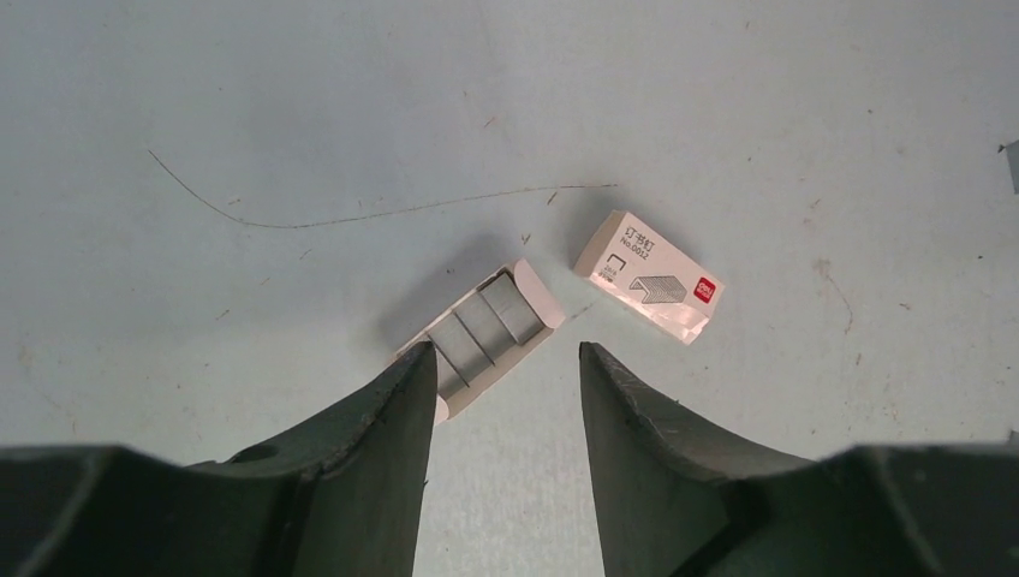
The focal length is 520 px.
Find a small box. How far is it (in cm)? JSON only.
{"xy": [631, 263], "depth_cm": 19.5}
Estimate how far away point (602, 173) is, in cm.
20.9
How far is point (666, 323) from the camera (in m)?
0.204
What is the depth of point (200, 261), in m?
0.175
